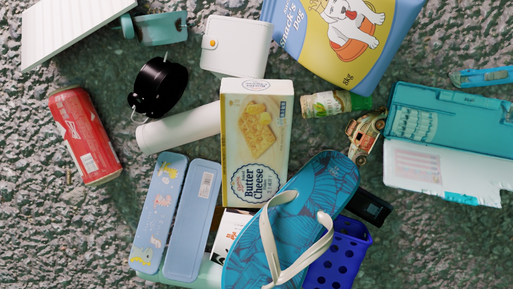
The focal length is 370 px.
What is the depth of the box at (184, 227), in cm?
62.4
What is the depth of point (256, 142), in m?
0.543
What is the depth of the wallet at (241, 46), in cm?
57.7
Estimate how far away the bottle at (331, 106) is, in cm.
59.0
